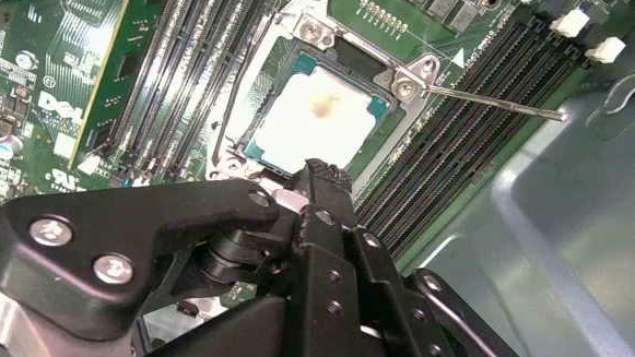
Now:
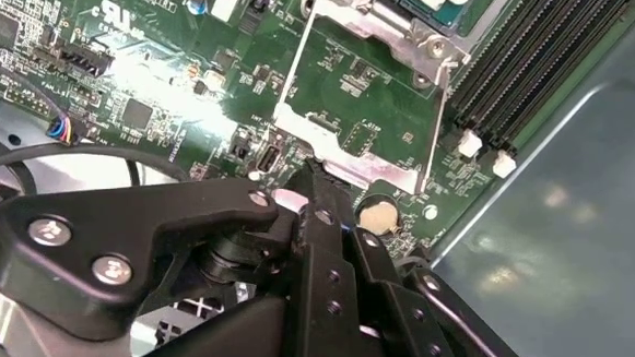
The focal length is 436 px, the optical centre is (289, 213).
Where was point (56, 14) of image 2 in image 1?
[18, 178]
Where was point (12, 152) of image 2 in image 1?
out of view
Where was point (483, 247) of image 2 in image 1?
hidden
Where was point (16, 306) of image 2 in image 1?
on the gripper
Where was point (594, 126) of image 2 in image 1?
[446, 268]
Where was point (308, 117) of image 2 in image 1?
hidden
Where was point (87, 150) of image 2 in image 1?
hidden
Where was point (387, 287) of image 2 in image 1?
on the gripper
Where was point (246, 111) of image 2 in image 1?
hidden
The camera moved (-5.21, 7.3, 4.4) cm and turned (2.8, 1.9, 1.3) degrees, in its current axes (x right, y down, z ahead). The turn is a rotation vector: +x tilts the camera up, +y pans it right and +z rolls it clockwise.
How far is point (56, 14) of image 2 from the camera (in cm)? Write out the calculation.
Match in image 1: (18, 178)
Lens distortion: small
Without the rotation = (18, 178) rotated by (-2.8, -1.9, -1.3) degrees = (-2, 205)
Disparity in y = 205 - 14 = 191 px
Pixels from centre = 205 - 213 = -8 px
Depth = (focal length * move down - pixels from centre * move ahead) / disparity = (436 * 7.3 - (-8) * 4.4) / 191 = (3182.8 - (-35.2)) / 191 = 3218 / 191 = 16.8 cm
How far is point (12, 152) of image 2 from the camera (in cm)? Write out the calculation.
Match in image 1: out of view, so can't triangulate
Depth by eye: about 17.8 cm
